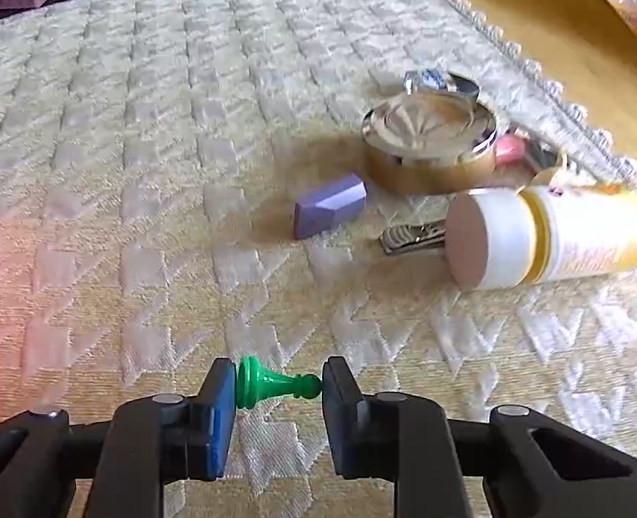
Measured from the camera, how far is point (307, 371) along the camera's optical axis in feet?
0.716

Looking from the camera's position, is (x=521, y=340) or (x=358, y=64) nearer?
(x=521, y=340)

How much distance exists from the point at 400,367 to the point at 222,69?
0.260m

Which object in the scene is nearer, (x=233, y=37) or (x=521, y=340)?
(x=521, y=340)

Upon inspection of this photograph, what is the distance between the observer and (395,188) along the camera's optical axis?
0.964 feet

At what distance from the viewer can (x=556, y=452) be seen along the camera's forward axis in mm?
86

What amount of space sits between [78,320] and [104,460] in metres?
0.163

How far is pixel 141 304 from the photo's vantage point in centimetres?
23.3

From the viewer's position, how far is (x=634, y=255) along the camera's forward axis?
9.62 inches

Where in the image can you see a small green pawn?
[277,385]

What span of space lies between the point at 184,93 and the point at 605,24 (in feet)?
1.464

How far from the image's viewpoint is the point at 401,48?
1.414 ft

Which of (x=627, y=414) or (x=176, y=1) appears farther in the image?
(x=176, y=1)

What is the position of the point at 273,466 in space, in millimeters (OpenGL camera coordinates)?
(-15, -74, -189)

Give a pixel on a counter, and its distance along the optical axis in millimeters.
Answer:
[173, 100], 348 millimeters

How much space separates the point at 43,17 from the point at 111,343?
1.212 ft

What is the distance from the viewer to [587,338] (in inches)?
9.48

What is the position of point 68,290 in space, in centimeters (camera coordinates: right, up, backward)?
(-11.2, -1.5, -23.4)

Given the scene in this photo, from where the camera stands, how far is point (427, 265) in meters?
0.265
